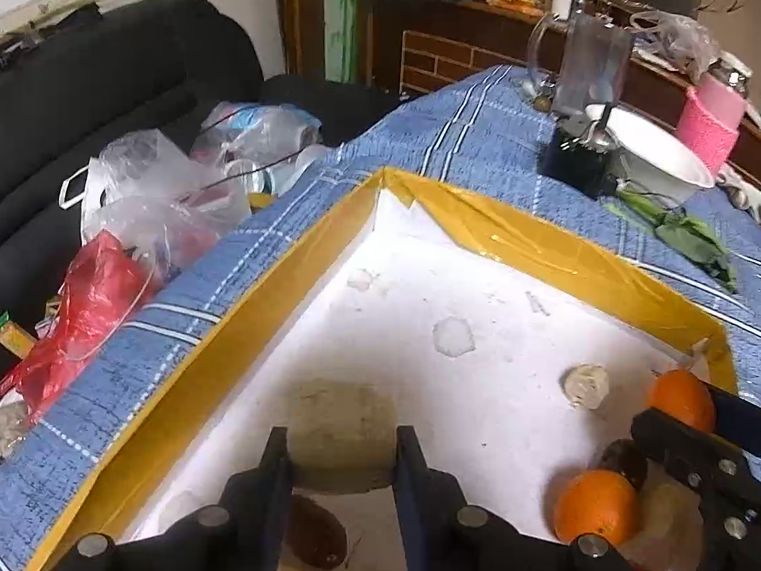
Measured across, the beige foam block near (342, 426) comes to 3 centimeters.
In camera coordinates, the beige foam block near (342, 426) has a depth of 11 centimeters.
